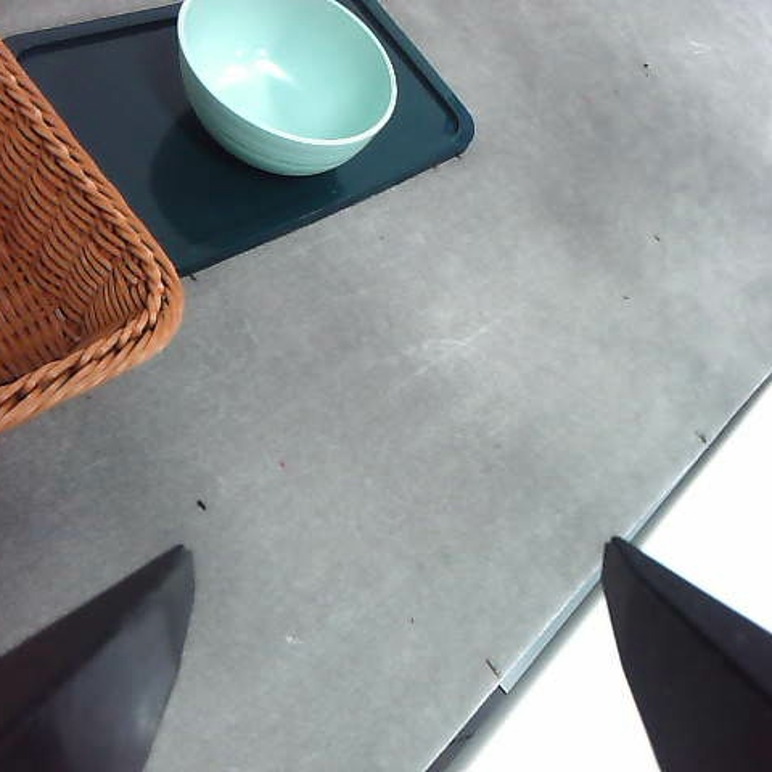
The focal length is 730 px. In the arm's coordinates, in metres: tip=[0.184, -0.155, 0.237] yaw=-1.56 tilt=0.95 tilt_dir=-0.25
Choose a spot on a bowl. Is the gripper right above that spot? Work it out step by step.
Bowl: at (290, 79)
Where the gripper would land: (230, 723)
Error right in the image ≈ -0.009 m (measured parallel to the ground, though from here the point appears right of the landing spot)
Error up in the image ≈ 0.363 m
Image right, in the arm's axes = (cos(yaw), sin(yaw)) = (cos(-1.56), sin(-1.56)) = (0.011, -1.000)
Image up, in the arm's axes = (-sin(yaw), cos(yaw)) = (1.000, 0.011)
Move = error right × image right + error up × image up = -0.009 × (0.011, -1.000) + 0.363 × (1.000, 0.011) = (0.363, 0.013) m
Goal = tip + move = (0.184, -0.155) + (0.363, 0.013) = (0.547, -0.142) m
Length of the move = √(0.363² + 0.013²) = 0.363 m
Lined up (within 0.02 m)? 0.363 ≥ 0.02, so no
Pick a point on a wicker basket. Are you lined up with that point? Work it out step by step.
Wicker basket: at (61, 290)
Where the gripper would land: (230, 723)
Error right in the image ≈ -0.100 m
Error up in the image ≈ 0.174 m
Image right, in the arm's axes = (cos(yaw), sin(yaw)) = (cos(-1.56), sin(-1.56)) = (0.011, -1.000)
Image up, in the arm's axes = (-sin(yaw), cos(yaw)) = (1.000, 0.011)
Move = error right × image right + error up × image up = -0.100 × (0.011, -1.000) + 0.174 × (1.000, 0.011) = (0.173, 0.102) m
Goal = tip + move = (0.184, -0.155) + (0.173, 0.102) = (0.357, -0.053) m
Length of the move = √(0.173² + 0.102²) = 0.201 m
Lined up (within 0.02 m)? 0.201 ≥ 0.02, so no
